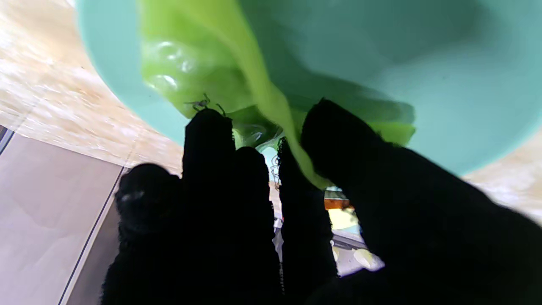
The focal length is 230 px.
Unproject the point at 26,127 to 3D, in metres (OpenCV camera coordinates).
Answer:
(-0.387, -0.039, 0.377)

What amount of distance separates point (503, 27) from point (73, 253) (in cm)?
53.2

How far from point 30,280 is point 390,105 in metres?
0.534

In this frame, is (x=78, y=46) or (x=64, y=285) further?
(x=64, y=285)

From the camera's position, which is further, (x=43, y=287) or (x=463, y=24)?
(x=43, y=287)

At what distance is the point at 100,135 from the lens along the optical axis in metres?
0.296

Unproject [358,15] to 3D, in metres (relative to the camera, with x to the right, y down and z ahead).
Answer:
(0.027, -0.038, 0.064)

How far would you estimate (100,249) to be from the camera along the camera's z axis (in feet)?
1.288

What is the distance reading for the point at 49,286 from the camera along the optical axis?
0.357 m

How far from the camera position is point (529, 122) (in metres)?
0.080

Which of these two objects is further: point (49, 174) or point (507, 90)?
point (49, 174)

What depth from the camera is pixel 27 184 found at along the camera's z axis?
393 millimetres

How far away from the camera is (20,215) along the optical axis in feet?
1.232

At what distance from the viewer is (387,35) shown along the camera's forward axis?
6.7 centimetres

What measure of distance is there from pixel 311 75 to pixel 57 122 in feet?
1.154

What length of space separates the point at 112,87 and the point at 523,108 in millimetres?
178

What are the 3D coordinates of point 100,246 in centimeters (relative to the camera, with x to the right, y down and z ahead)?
(-27.6, 16.4, 39.4)

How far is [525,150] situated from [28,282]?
0.590 meters

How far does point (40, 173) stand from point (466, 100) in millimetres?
567

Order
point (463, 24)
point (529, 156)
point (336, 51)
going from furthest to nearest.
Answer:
point (529, 156), point (336, 51), point (463, 24)

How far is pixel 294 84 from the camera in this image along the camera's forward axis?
0.327 feet

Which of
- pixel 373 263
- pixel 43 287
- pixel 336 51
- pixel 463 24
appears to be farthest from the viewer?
pixel 373 263

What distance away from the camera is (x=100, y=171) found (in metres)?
0.435
